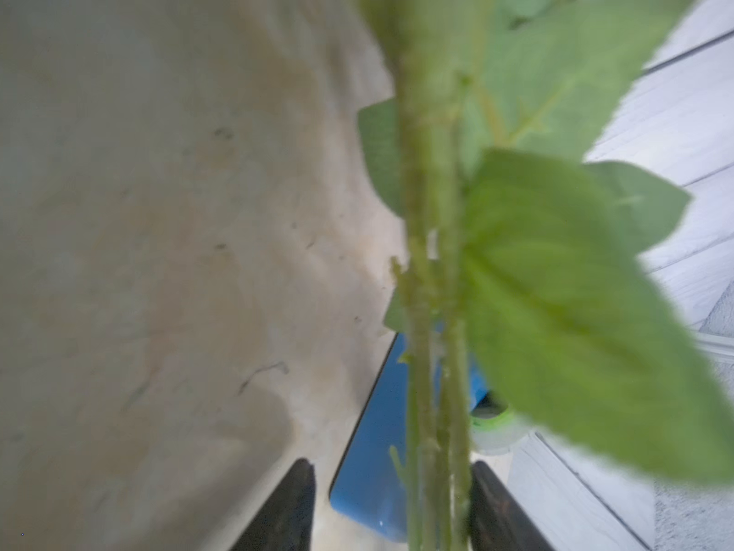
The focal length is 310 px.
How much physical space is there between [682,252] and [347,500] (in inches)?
21.99

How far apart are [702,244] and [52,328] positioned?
0.616m

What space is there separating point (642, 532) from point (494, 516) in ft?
2.119

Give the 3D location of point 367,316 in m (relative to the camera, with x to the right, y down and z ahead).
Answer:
(0.001, 0.016, 0.128)

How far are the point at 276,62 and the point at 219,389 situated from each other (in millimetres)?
79

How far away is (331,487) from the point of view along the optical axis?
4.76 inches

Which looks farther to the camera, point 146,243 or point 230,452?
point 230,452

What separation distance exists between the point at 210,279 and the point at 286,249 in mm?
23

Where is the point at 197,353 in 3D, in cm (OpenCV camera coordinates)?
(-4.0, 1.7, 7.3)

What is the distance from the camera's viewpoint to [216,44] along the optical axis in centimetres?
6.8

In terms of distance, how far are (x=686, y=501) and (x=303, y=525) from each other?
2.262ft

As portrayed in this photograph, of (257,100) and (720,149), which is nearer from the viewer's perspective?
(257,100)

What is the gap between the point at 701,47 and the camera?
259 millimetres

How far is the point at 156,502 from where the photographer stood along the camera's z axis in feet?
0.227

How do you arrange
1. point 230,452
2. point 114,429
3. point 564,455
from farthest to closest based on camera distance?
point 564,455, point 230,452, point 114,429

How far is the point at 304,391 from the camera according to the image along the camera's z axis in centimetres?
10.3

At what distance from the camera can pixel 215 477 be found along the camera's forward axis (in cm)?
8.0

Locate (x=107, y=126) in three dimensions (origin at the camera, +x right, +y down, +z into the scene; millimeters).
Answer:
(-45, -24, 56)

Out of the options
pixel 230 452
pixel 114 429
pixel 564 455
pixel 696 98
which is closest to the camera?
pixel 114 429

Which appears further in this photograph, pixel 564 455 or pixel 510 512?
pixel 564 455

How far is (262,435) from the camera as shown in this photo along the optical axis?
91 mm

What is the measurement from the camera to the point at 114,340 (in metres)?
0.060

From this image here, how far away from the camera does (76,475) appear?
58 mm
